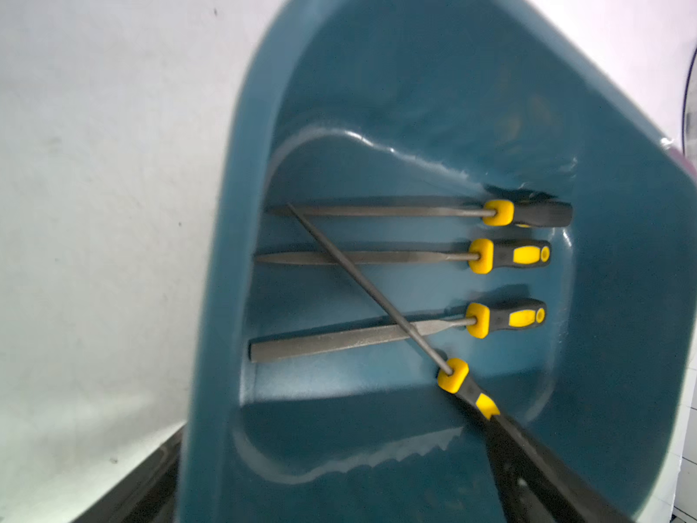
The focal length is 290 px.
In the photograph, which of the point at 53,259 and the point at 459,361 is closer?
the point at 53,259

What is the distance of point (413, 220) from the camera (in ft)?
0.430

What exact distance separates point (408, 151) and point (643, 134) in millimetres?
88

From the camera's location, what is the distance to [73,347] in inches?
3.27

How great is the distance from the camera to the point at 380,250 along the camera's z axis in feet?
0.411

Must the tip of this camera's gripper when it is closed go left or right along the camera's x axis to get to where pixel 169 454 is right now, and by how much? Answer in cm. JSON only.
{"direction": "left", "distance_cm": 4.2}

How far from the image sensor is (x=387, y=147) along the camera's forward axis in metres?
0.118

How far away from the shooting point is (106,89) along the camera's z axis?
3.18 inches

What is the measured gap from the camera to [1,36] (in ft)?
0.230

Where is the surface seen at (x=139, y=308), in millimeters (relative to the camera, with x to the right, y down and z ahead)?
(-66, 14, 90)

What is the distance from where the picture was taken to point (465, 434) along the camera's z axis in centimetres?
15.5

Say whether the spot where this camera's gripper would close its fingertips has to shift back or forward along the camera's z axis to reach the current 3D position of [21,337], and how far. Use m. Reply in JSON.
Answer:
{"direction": "back", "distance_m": 0.018}

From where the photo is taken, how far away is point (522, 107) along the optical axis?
0.099m

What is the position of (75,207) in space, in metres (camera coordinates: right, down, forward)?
(-0.077, -0.014, 0.080)

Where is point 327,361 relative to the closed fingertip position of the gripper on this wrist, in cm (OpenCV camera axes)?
(-0.6, -1.3, 2.3)

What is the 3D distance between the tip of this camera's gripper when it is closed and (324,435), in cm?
2.9

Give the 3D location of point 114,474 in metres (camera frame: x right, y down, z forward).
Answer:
(-0.075, 0.064, 0.091)

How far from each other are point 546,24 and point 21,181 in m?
0.140

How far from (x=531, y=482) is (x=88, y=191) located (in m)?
0.144

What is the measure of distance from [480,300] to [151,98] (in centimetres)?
16.1

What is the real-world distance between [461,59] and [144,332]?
0.119 meters

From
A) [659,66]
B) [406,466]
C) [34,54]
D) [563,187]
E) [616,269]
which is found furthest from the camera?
[659,66]

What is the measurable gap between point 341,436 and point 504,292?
11.5 centimetres

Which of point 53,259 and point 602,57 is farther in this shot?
point 602,57

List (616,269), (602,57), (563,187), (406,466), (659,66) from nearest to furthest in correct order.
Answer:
(406,466), (563,187), (616,269), (602,57), (659,66)

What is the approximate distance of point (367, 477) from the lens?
4.86 inches
